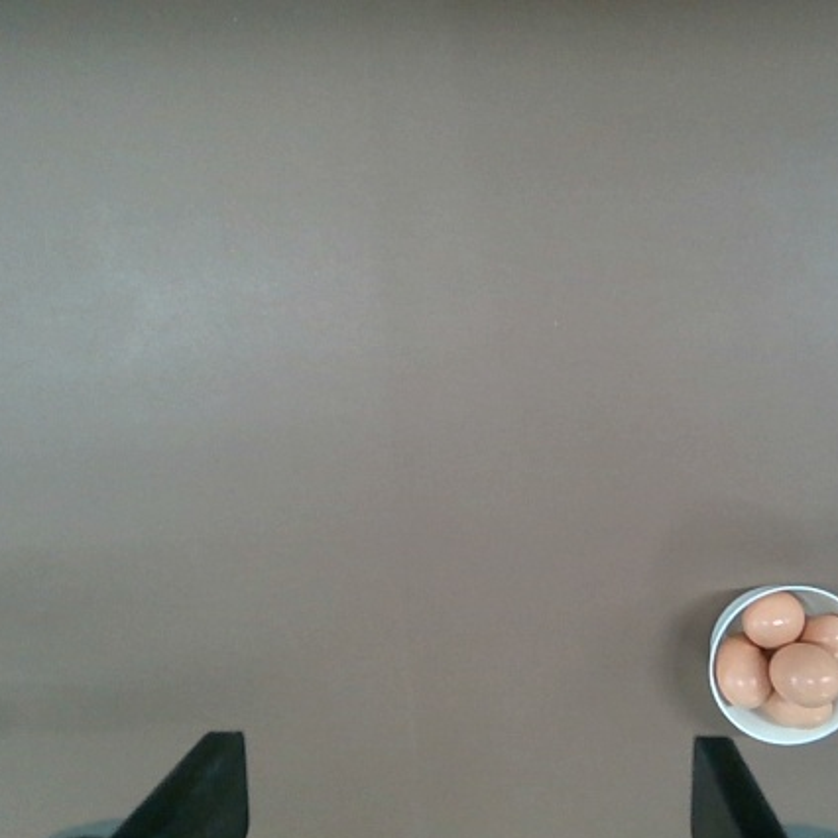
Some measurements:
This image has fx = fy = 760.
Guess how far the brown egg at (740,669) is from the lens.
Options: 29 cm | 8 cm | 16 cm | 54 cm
54 cm
